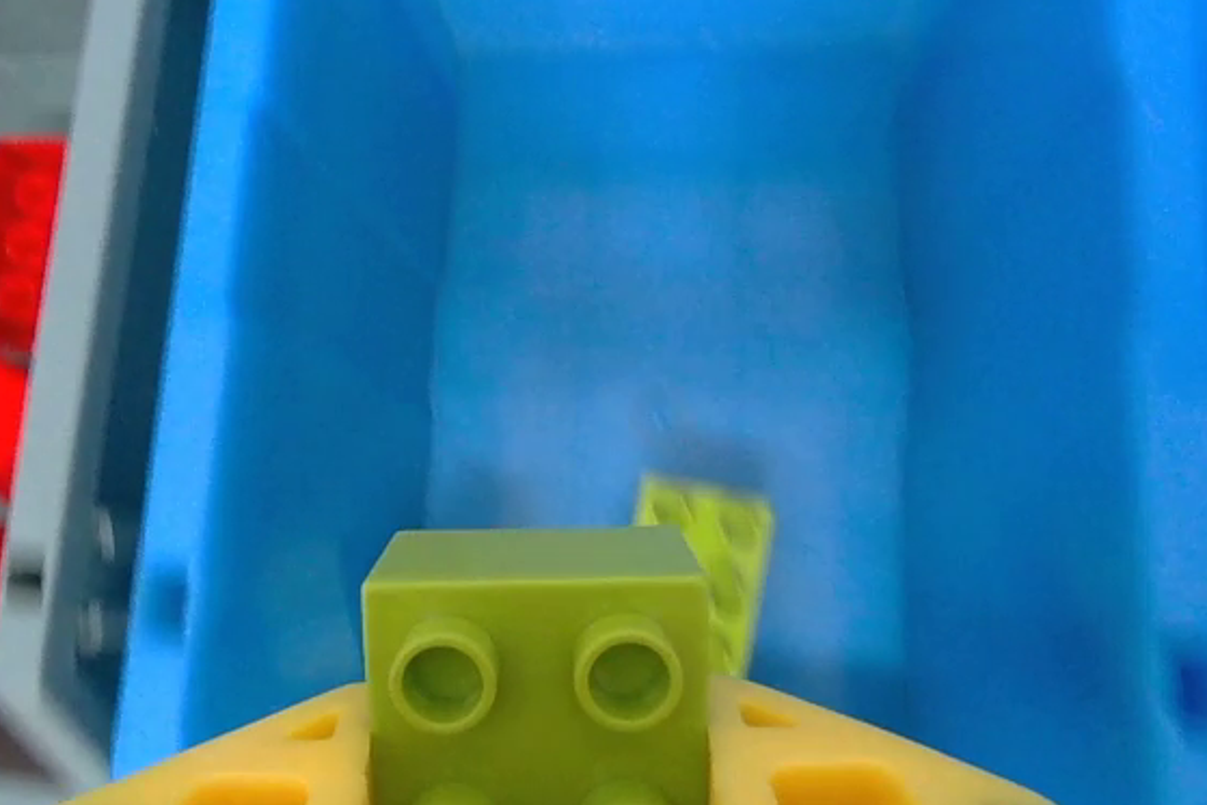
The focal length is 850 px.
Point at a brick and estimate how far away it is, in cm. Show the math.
Location: (538, 644)
Endpoints: (372, 724), (709, 724)
Span in pixels = 709 − 372 = 337 px
Real span ≈ 3.0 cm
Depth = focal length × real span ÷ span in pixels = 850 × 3.0 ÷ 337 = 7.6 cm
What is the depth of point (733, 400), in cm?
22.6
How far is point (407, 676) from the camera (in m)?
0.074
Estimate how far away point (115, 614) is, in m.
0.134
